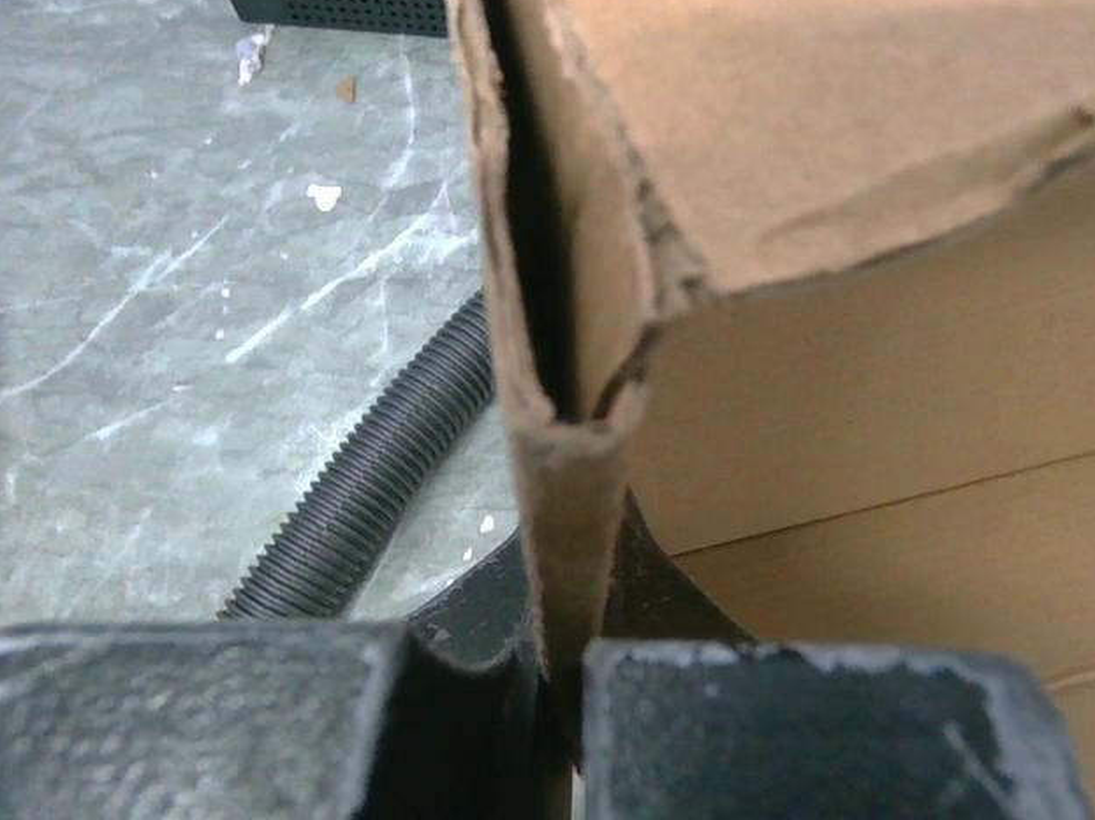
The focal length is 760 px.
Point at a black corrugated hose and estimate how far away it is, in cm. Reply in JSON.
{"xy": [312, 569], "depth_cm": 20.3}
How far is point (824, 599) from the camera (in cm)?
20.8
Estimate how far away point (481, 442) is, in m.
0.24
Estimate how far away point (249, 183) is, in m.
0.27
